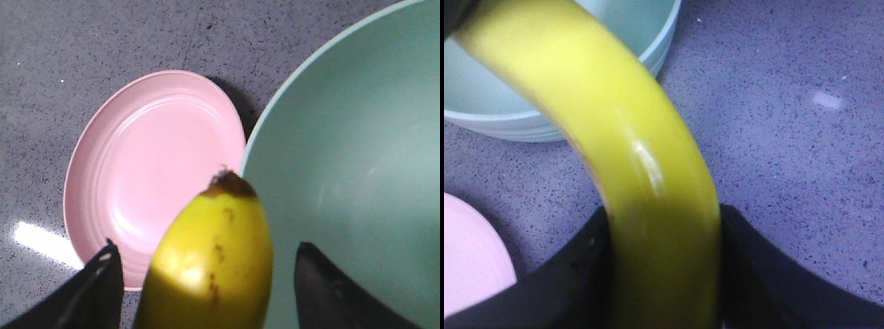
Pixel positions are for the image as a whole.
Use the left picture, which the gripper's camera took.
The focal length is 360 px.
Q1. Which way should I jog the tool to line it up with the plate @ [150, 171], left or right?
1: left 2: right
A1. 1

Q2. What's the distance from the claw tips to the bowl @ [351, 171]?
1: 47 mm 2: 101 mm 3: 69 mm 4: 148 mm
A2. 4

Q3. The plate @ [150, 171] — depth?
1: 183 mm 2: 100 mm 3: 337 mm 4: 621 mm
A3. 3

